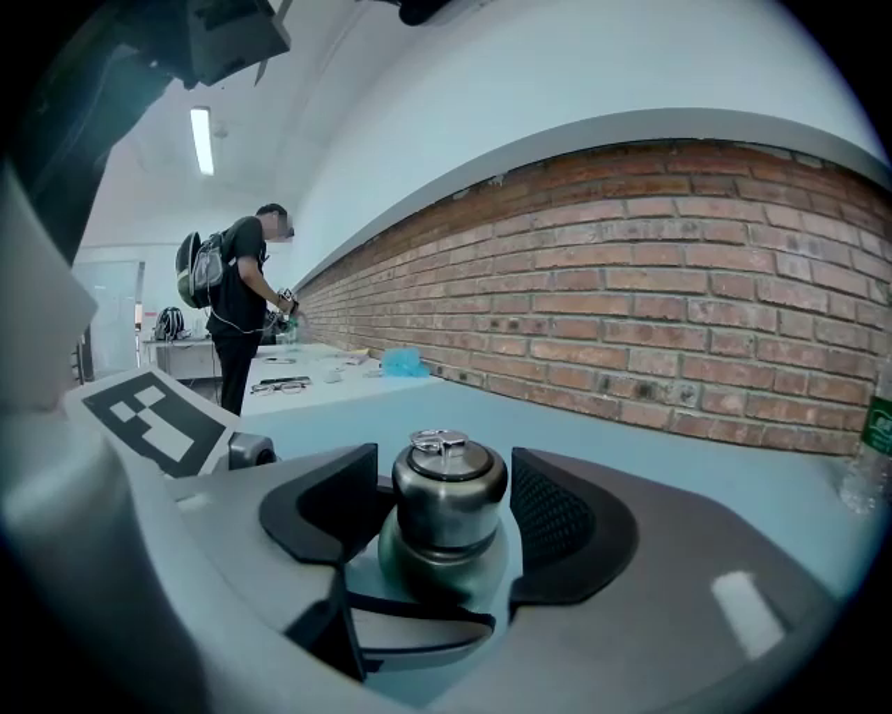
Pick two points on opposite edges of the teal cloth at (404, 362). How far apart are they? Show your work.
True span ≈ 16.2 cm
Edges: (381, 362), (424, 362)
Apparent span = 424 - 381 = 43 px
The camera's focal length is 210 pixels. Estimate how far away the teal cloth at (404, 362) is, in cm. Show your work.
Distance = focal length * true span / apparent span = 210 * 16.2 / 43 = 79.1 cm
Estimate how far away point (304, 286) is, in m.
2.412
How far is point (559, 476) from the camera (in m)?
0.061
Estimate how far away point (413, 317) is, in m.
0.843
